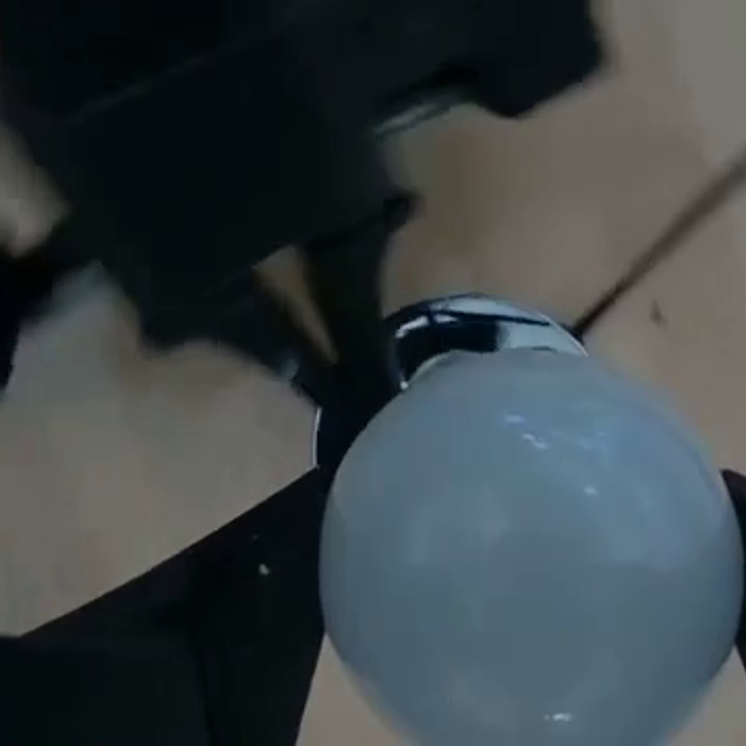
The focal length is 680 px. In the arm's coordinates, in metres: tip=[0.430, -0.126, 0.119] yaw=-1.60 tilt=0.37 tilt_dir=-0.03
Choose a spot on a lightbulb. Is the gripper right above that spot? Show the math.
Lightbulb: pixel (527, 543)
Where the gripper would land: (523, 490)
Offset right in the picture ≈ -0.002 m
Offset up in the picture ≈ -0.003 m
Picture right, in the arm's axes = (cos(yaw), sin(yaw)) = (cos(-1.60), sin(-1.60)) = (-0.029, -1.000)
Picture up, in the arm's axes = (-sin(yaw), cos(yaw)) = (1.000, -0.029)
Move = offset right × picture right + offset up × picture up = -0.002 × (-0.029, -1.000) + (-0.003) × (1.000, -0.029) = (-0.003, 0.002) m
Goal = tip + move = (0.430, -0.126) + (-0.003, 0.002) = (0.427, -0.124) m
Length of the move = √((-0.003)² + 0.002²) = 0.004 m
Lined up (within 0.02 m)? 0.004 < 0.02, so yes
